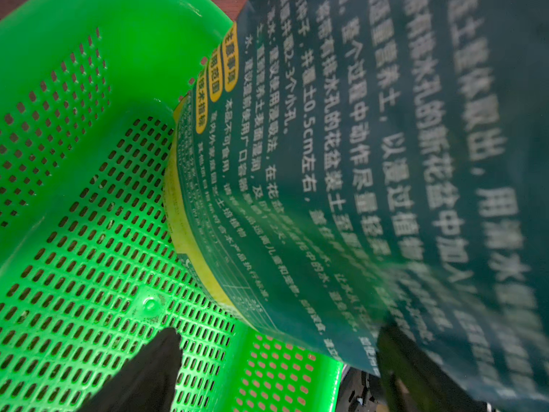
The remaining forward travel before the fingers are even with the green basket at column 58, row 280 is 0.069 metres.
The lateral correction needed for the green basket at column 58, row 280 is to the left.
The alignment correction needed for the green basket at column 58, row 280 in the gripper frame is 0.154 metres left and 0.037 metres down.
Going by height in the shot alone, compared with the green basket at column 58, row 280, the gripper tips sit lower.
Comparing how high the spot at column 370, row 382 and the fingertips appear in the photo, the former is lower.
